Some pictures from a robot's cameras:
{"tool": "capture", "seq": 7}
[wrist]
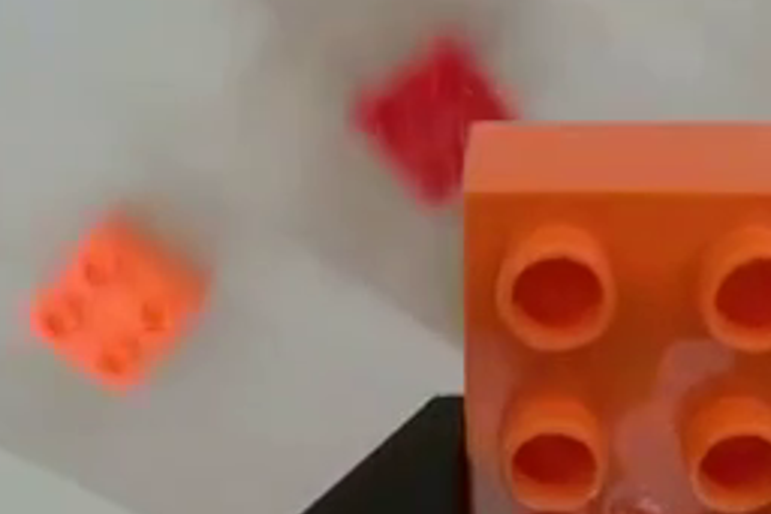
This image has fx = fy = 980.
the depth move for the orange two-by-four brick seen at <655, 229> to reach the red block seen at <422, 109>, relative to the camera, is farther
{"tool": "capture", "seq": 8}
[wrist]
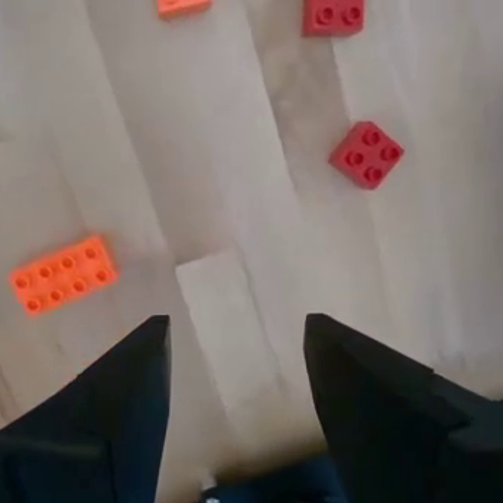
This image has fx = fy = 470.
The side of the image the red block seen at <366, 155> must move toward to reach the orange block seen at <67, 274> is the left.
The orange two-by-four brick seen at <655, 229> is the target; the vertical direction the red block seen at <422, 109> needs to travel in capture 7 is down.
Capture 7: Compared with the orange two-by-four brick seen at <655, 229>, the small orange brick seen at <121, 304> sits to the left in the photo.
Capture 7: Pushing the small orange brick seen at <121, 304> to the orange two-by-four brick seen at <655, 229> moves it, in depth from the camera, closer
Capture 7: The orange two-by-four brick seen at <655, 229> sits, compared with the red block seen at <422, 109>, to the right in the photo.
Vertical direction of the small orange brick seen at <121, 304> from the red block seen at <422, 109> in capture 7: down
